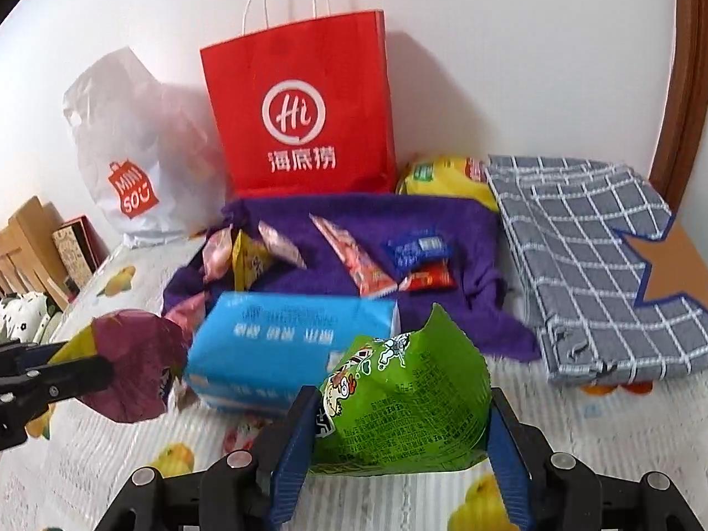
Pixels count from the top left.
**Question:** After turning the printed photo 180 degrees, which side of the green snack packet near 408,401 is the star on, right or left?
**Answer:** left

**Question:** Would turning the camera to the right make the star drift toward the edge of the frame?
**Answer:** no

**Question:** Which side edge of the image is the green snack packet near 408,401 not nearer to than the blue tissue pack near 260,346, right or left?
**Answer:** left

**Question:** Which of the green snack packet near 408,401 or the red-and-white packet near 371,281 sits with a smaller gap to the image's upper border?
**Answer:** the red-and-white packet

**Question:** Suppose the red-and-white packet near 371,281 and the green snack packet near 408,401 were aligned directly in front of the lens, one behind the other. Which would hide the other, the red-and-white packet near 371,281 or the green snack packet near 408,401?
**Answer:** the green snack packet

**Question:** Does the green snack packet near 408,401 miss out on being the more distant of it and the star from the lens?
**Answer:** yes

